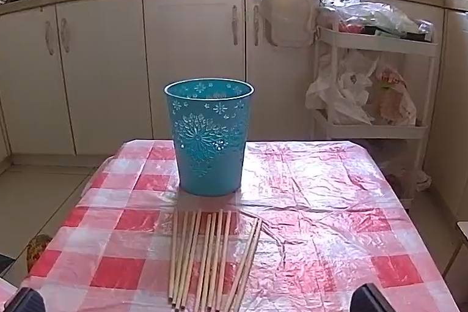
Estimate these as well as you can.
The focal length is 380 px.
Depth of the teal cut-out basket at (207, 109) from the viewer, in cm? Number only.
50.7

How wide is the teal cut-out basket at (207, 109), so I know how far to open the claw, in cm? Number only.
10.9

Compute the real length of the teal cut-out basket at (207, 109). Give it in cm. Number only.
19.7

